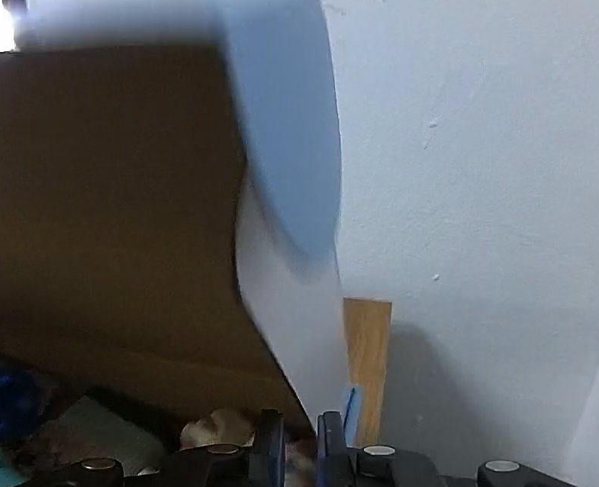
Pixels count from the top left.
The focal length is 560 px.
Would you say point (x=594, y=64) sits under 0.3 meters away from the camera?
No.
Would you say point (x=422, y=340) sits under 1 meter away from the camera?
Yes.
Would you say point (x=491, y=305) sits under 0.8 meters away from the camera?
Yes.
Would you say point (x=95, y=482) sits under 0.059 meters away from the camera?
No.
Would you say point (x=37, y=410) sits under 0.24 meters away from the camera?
No.
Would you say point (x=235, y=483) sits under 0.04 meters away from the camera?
No.
